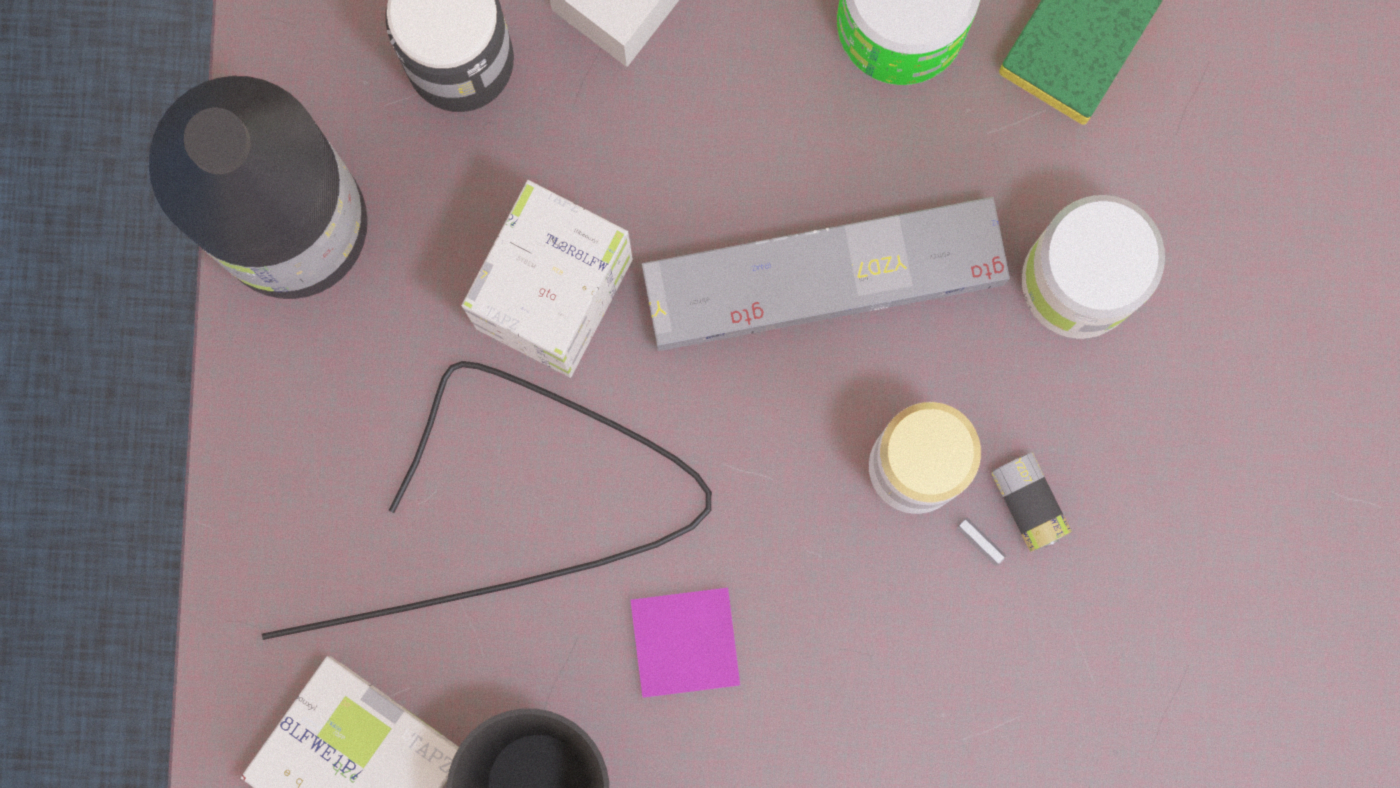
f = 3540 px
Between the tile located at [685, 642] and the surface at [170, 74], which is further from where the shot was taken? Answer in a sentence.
Of the surface at [170, 74] and the tile located at [685, 642], the camera is farther from the surface at [170, 74].
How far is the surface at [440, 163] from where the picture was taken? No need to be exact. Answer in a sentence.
Seen from the camera, the surface at [440, 163] lies at a depth of 2.0 m.
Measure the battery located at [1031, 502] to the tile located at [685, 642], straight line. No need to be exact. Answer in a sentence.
The vector from the battery located at [1031, 502] to the tile located at [685, 642] has a length of 0.2 m.
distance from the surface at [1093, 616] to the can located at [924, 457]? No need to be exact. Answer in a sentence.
The segment joining the surface at [1093, 616] and the can located at [924, 457] has a length of 0.2 m.
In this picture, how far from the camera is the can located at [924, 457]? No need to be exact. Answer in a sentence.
From the lens, the can located at [924, 457] is about 1.9 m away.
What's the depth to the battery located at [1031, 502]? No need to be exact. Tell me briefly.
The battery located at [1031, 502] sits 2.0 m from the camera.
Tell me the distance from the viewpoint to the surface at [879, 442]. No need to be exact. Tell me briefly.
The surface at [879, 442] is at a depth of 1.9 m.
